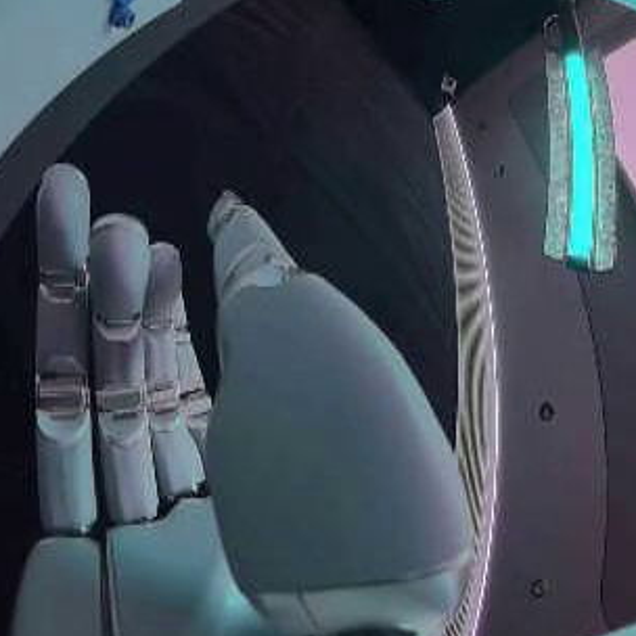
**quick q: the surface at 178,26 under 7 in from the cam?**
Nope.

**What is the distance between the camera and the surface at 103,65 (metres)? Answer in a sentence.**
In this image, the depth of the surface at 103,65 is roughly 0.194 m.

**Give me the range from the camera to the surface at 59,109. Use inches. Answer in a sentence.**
The range from the camera to the surface at 59,109 is 6.3 in.

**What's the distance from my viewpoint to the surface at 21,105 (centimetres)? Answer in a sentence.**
The distance between the lens and the surface at 21,105 is 10.6 cm.

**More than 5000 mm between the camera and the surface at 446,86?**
Nope.

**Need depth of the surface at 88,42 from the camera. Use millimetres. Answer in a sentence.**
The estimated depth of the surface at 88,42 from the camera is 146 mm.

